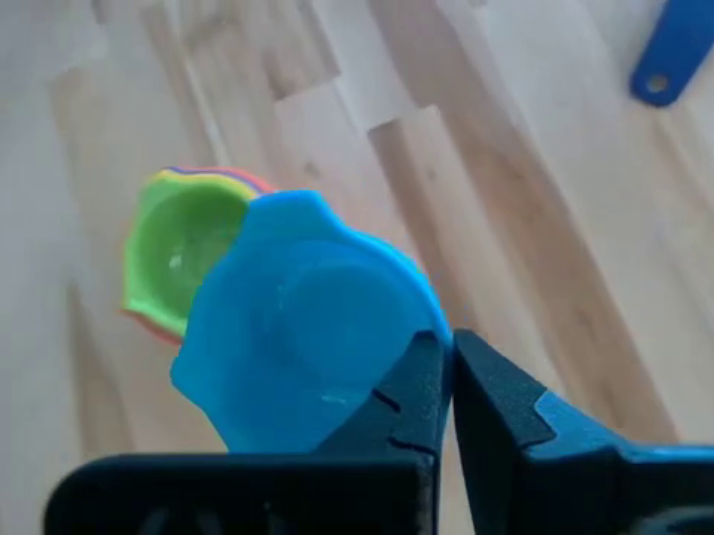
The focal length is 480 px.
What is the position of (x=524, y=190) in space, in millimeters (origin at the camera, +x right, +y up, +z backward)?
(95, 43, -265)

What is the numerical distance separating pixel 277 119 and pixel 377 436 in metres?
0.26

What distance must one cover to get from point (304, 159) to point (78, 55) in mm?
168

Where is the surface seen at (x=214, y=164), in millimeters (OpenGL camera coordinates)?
(-84, 62, -296)

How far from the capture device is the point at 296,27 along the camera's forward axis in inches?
11.97

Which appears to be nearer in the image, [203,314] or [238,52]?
[203,314]

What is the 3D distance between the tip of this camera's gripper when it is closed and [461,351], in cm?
1.7

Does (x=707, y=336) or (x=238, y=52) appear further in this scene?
(x=238, y=52)

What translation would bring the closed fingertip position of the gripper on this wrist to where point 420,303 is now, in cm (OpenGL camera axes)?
(-0.6, 1.1, -0.4)

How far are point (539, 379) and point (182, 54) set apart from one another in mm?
290

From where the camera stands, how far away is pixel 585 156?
0.26 meters

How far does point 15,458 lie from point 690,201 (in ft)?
1.31

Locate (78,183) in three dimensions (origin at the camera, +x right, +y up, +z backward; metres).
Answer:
(-0.168, 0.051, -0.307)

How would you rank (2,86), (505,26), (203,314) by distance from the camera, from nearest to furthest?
1. (203,314)
2. (505,26)
3. (2,86)

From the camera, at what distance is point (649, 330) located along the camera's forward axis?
9.52 inches

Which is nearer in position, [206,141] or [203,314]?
[203,314]

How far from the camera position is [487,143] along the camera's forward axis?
27.3 centimetres

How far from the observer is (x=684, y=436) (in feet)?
0.76

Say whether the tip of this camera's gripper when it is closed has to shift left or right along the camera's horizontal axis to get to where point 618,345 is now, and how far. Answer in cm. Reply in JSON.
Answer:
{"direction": "right", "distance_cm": 11.8}

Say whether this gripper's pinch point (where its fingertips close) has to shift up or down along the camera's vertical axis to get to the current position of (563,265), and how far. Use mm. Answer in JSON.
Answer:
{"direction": "up", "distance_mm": 20}

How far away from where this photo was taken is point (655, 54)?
0.843ft

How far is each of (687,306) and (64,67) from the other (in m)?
0.40

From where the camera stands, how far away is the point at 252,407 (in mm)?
124

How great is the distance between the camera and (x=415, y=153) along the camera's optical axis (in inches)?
10.95

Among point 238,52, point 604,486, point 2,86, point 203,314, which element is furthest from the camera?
point 2,86

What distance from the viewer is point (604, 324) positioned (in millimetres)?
246

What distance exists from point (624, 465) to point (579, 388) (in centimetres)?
23.4
